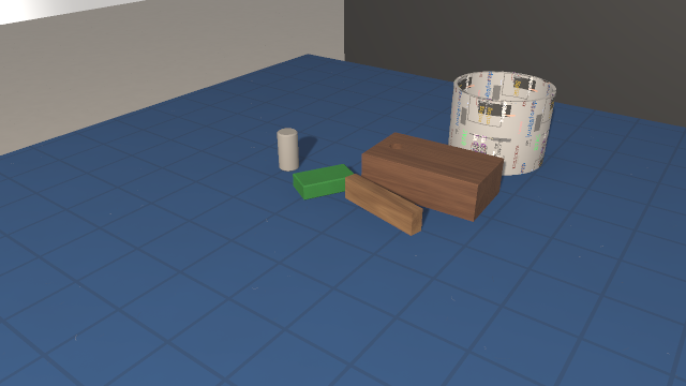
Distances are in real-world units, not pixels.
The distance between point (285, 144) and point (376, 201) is 12.6 centimetres.
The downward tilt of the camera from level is 29 degrees.
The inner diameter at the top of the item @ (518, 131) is 9.6 centimetres.
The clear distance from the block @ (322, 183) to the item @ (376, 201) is 0.7 centimetres.
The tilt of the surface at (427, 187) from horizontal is 90 degrees.
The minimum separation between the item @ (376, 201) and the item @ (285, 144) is 7.8 centimetres.
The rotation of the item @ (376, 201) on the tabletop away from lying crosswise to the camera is 50 degrees.
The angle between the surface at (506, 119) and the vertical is 0 degrees.
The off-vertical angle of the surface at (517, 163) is 0 degrees.
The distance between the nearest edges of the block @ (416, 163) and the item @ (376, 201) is 1.4 centimetres.
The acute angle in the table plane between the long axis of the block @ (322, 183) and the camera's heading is 66 degrees.
